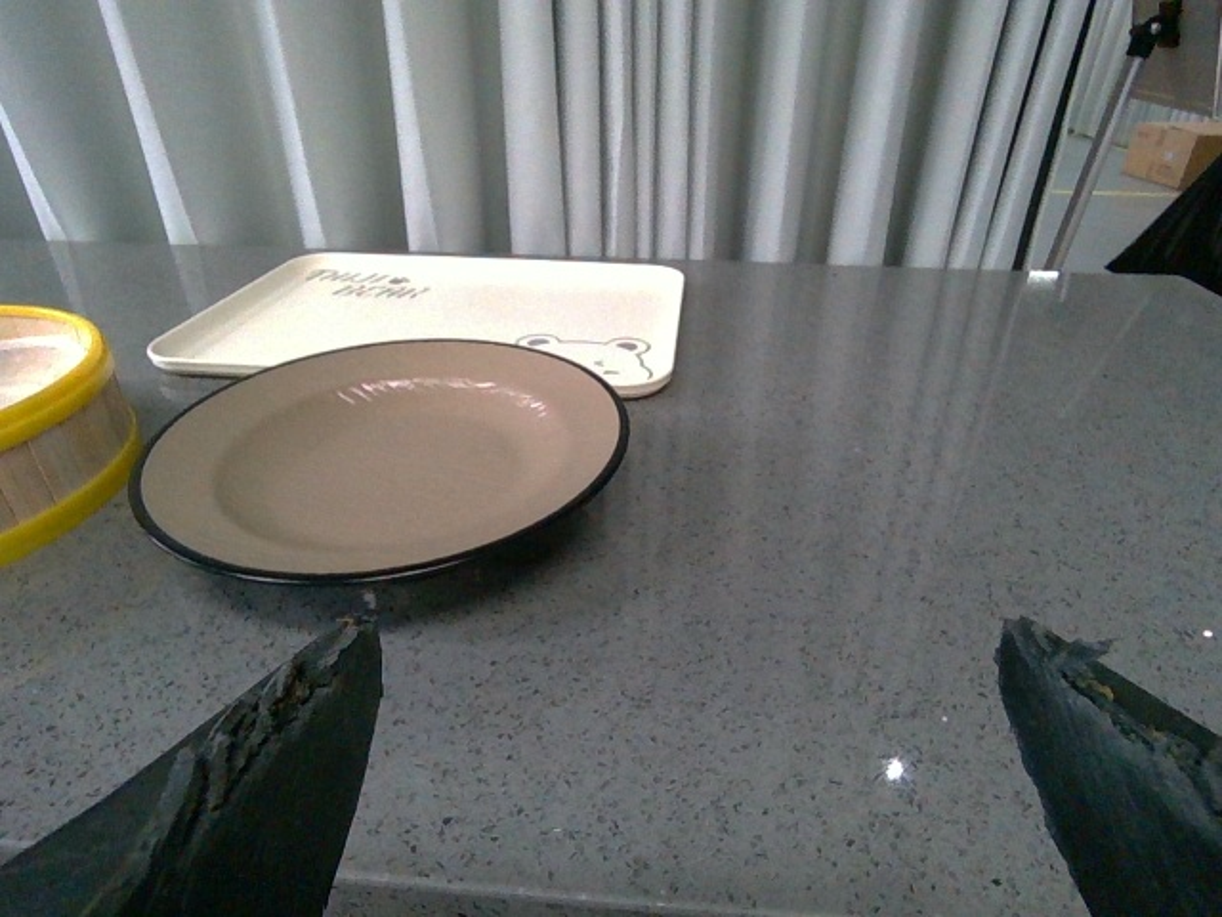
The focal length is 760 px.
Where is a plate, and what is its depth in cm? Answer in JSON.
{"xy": [392, 459], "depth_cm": 39.4}
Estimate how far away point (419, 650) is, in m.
0.304
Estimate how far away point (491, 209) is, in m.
0.830
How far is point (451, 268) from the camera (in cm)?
74.8
